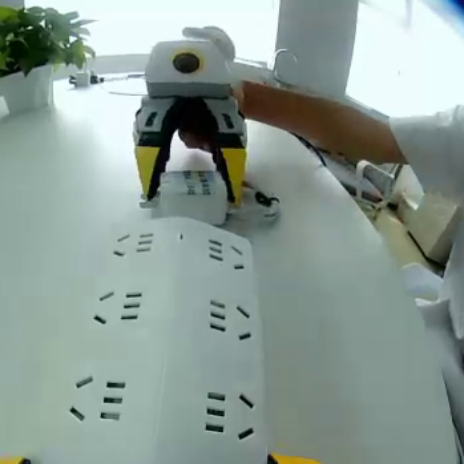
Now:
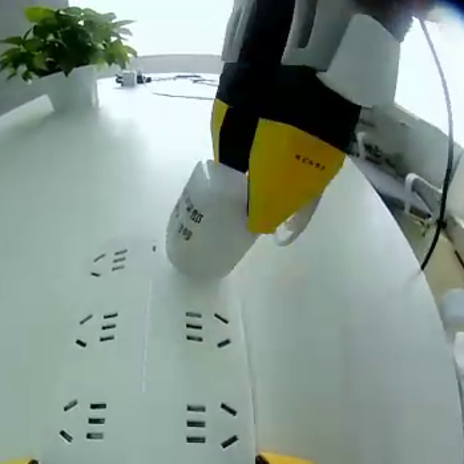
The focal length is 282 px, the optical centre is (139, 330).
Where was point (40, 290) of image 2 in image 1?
[19, 285]
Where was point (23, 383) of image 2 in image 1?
[13, 380]
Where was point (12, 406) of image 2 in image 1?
[5, 405]
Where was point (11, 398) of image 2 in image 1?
[2, 397]
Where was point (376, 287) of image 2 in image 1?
[342, 264]
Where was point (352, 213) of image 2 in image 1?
[312, 199]
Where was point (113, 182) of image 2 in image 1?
[80, 178]
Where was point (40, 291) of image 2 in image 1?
[19, 286]
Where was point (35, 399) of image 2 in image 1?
[29, 395]
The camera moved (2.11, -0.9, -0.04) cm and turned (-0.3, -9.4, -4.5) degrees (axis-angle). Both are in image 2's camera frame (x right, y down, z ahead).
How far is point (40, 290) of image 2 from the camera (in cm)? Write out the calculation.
In image 1: (19, 285)
Lens distortion: too large to triangulate
Depth by eye: about 19.3 cm
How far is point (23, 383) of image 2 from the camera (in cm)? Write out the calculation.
In image 1: (13, 380)
Lens distortion: too large to triangulate
Depth by eye: about 15.5 cm
